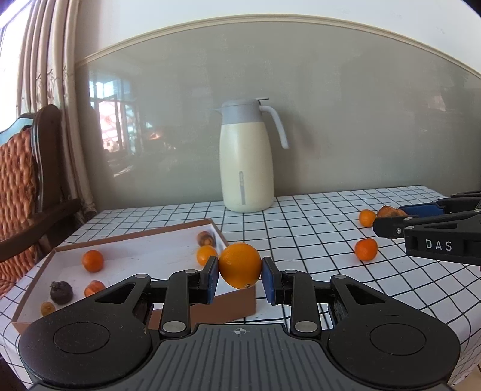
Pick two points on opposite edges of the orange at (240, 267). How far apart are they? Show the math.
True size ≈ 3.1 cm
Opposite edges: (233, 244), (247, 287)
Apparent size = √((247 - 233)² + (287 - 244)²) = 45 px
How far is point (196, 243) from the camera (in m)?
0.420
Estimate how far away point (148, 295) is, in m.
0.087
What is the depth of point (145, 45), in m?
0.534
